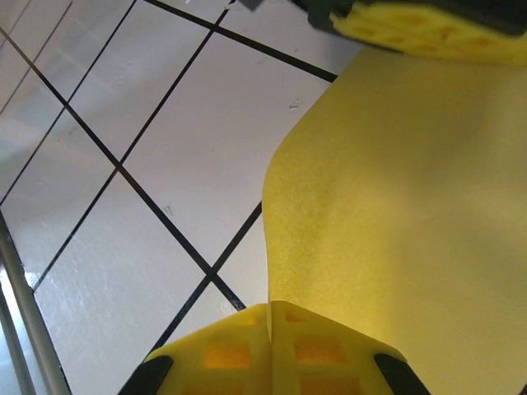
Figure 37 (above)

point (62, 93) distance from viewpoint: 25.8 cm.
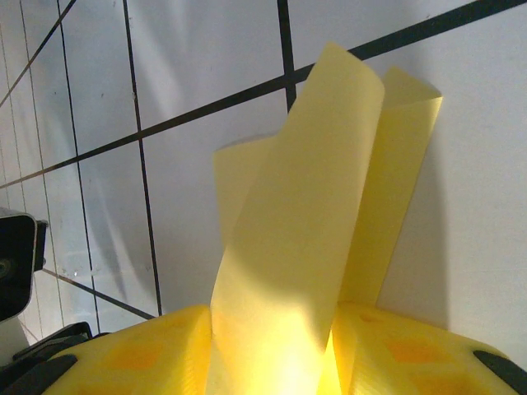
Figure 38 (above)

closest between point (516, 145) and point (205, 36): Point (516, 145).
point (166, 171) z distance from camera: 15.3 cm.
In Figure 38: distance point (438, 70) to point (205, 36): 8.8 cm.
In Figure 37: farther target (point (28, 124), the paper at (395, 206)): Point (28, 124).
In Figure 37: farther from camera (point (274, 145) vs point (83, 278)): Point (83, 278).
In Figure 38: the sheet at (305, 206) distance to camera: 8.5 cm.
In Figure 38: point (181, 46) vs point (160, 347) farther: Point (181, 46).
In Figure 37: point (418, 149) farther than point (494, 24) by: 4.2 cm.
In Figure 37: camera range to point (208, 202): 15.6 cm.
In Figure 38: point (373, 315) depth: 7.9 cm.
